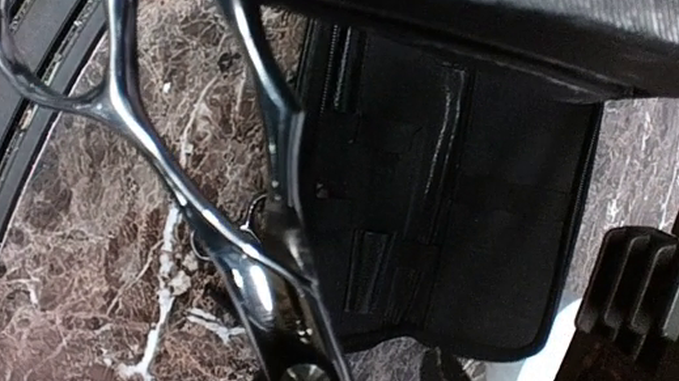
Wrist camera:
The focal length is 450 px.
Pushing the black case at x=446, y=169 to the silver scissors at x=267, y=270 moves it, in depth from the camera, closer
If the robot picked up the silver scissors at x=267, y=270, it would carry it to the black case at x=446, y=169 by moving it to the right in the frame.
